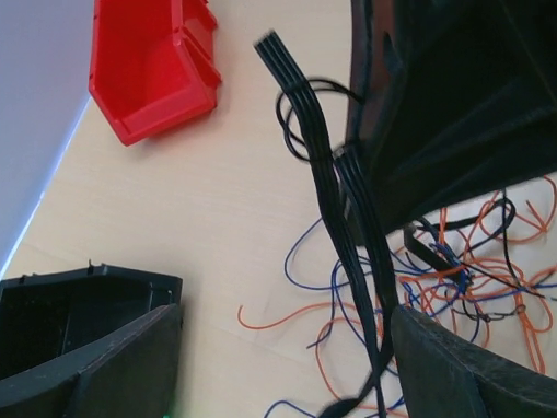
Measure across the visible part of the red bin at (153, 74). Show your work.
True span ≈ 13.5 cm
Edges: (90, 71), (217, 71)
Apparent span = 217 − 90 = 127 px
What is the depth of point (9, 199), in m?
0.538
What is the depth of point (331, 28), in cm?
44.5
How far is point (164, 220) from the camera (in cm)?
45.9
